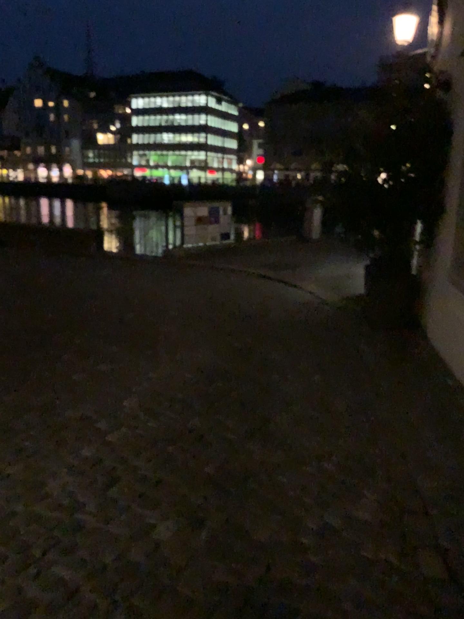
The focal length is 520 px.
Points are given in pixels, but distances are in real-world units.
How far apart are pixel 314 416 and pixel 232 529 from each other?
122cm

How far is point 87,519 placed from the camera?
6.82ft

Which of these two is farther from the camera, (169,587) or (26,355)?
(26,355)

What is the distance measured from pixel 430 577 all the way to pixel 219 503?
858mm

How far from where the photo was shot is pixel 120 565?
1846 millimetres

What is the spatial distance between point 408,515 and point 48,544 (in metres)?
1.46

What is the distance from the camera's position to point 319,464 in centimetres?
258

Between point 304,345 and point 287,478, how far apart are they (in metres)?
2.17

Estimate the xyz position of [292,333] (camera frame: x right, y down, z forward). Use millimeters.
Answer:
(579, 292, 4879)

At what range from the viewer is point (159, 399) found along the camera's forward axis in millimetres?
3314

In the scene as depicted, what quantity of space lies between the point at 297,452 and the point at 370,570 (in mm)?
870

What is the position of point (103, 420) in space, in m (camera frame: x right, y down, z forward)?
(-0.73, 0.68, 2.97)

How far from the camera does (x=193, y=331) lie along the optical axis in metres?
4.86

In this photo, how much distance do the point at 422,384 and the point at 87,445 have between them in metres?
2.28

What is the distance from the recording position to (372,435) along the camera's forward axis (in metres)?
2.91

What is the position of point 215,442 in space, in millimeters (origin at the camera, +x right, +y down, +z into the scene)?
(-85, 748, 2768)

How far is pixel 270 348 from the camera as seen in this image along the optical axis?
14.5 feet

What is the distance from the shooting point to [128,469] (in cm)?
247

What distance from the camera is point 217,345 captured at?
444 centimetres
